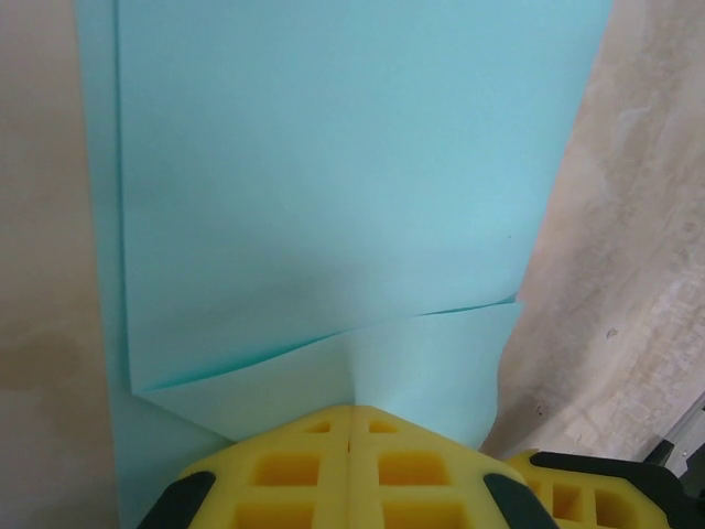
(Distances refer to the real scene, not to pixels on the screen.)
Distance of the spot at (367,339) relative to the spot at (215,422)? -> 3 centimeters
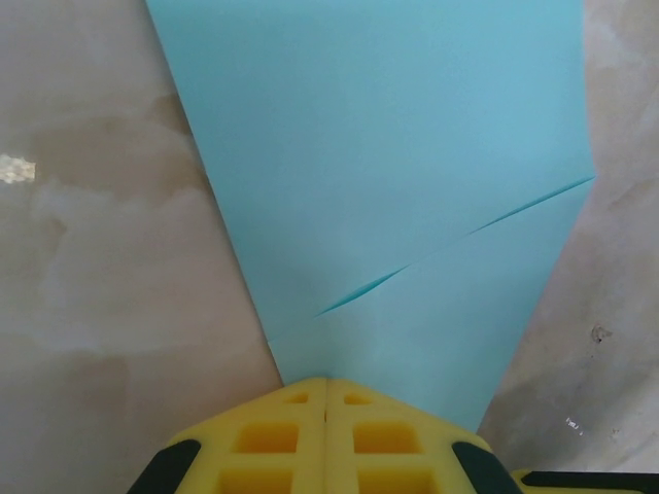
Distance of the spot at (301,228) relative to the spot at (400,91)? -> 3 centimeters
